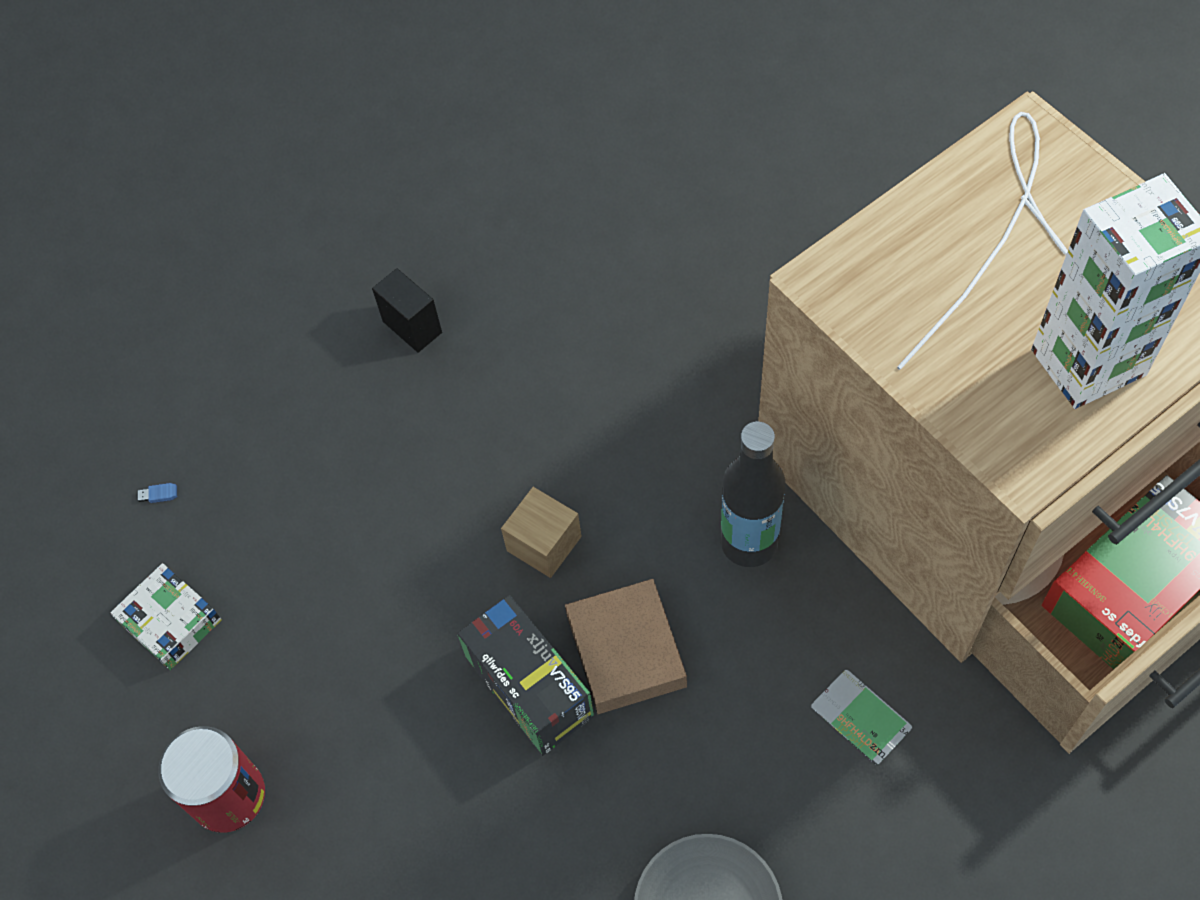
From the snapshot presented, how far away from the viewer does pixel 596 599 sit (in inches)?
61.21

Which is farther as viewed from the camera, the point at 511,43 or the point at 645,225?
the point at 511,43

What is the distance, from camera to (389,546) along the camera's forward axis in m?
1.631

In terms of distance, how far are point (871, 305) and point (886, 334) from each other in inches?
1.26

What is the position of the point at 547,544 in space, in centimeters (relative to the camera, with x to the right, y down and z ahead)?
(-5.3, 9.5, 156.1)

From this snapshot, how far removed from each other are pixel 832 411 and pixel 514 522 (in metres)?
0.352

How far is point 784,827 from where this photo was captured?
147.2cm

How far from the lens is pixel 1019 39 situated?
75.13 inches

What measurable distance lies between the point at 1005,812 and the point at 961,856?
6.1 centimetres

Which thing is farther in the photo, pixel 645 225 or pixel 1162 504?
pixel 645 225

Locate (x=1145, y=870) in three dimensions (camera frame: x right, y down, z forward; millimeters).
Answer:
(507, 391, 1437)

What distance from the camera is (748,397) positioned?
1.693m

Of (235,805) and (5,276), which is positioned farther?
(5,276)

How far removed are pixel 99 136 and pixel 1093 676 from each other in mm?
1321

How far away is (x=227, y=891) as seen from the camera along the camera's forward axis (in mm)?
1471

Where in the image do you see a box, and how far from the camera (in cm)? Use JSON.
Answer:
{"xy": [1119, 290], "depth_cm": 114.7}

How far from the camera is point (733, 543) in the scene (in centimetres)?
156.2

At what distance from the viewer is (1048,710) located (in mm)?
1466
